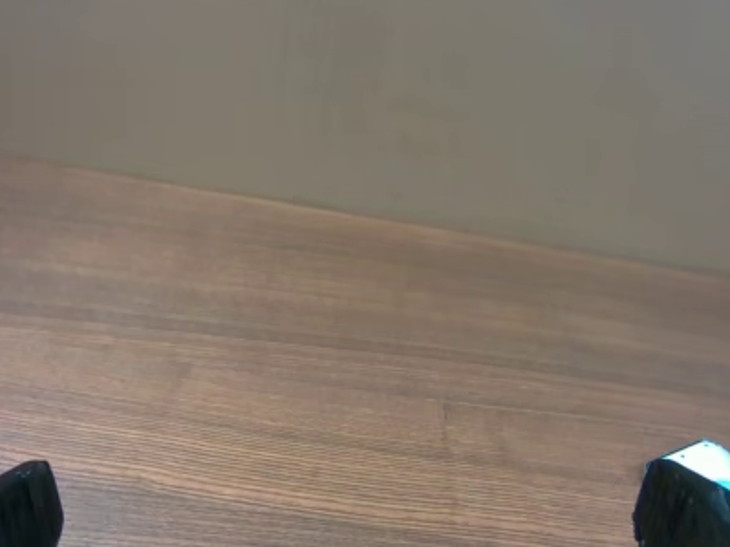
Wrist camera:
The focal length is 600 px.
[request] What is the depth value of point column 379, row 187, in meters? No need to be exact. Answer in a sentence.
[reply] The camera is separated from point column 379, row 187 by 0.62 meters.
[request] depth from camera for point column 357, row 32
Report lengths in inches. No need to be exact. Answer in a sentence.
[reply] Point column 357, row 32 sits 22 inches from the camera.
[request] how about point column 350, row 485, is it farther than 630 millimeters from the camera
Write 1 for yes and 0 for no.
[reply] 0
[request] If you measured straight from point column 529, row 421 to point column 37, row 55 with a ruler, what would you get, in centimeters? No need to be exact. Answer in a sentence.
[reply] Measured point to point, point column 529, row 421 and point column 37, row 55 are 55 centimeters apart.
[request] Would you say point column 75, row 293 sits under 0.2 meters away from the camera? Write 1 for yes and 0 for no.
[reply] 0
